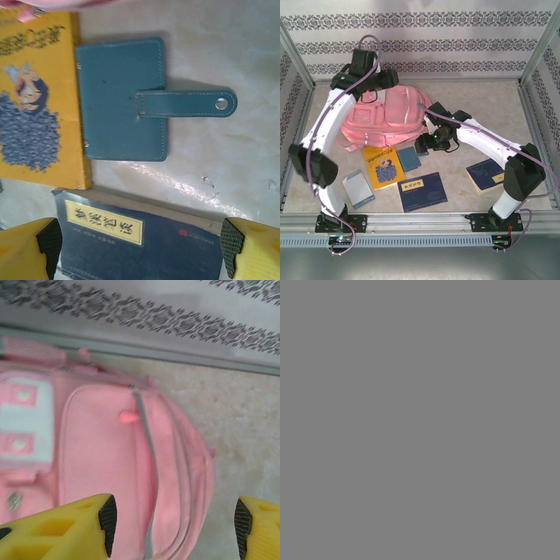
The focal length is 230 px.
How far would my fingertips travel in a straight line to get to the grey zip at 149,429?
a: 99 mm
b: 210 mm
b: 210 mm
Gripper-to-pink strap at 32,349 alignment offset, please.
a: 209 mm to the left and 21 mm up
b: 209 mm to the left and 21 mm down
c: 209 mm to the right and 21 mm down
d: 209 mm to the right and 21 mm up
a: 209 mm to the left and 21 mm up
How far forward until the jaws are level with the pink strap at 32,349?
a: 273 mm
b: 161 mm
a: 273 mm
